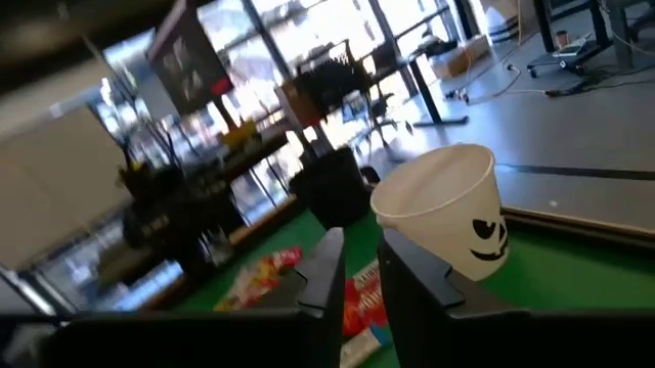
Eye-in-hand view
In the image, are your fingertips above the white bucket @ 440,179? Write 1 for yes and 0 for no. 0.
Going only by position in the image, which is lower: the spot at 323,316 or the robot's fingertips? The spot at 323,316.
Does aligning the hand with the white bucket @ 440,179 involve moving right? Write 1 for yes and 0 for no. 1
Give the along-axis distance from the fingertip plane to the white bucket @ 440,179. 32.7 centimetres.
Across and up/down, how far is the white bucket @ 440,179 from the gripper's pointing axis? 13.3 centimetres to the right; 9.4 centimetres down.
